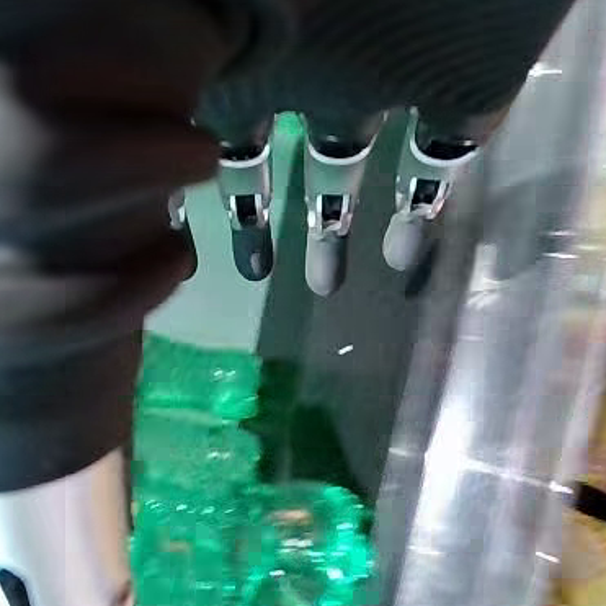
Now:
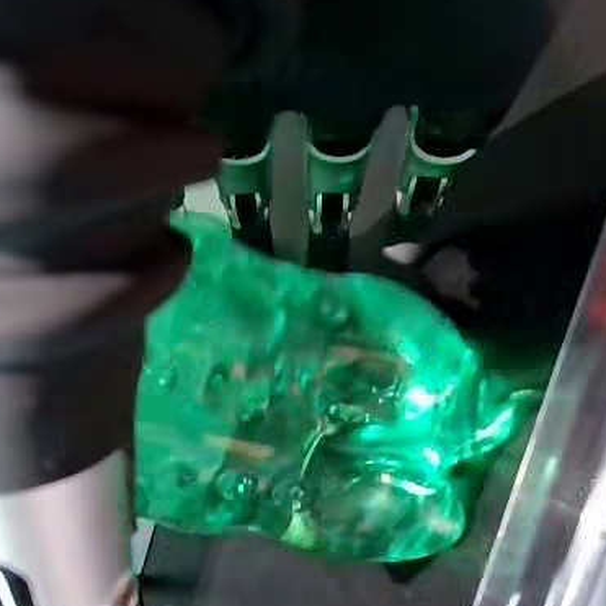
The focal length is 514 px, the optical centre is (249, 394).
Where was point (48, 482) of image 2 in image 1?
on the gripper
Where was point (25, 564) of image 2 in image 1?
on the gripper
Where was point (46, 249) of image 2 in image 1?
on the gripper
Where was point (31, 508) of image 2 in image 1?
on the gripper
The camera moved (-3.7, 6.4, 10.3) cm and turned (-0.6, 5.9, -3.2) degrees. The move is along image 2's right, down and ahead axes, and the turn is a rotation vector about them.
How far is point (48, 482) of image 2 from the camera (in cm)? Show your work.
Match in image 1: it moves with the camera, so can't triangulate
Estimated depth ≈ 6.4 cm
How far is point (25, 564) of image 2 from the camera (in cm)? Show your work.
Match in image 1: it moves with the camera, so can't triangulate
Estimated depth ≈ 6.9 cm
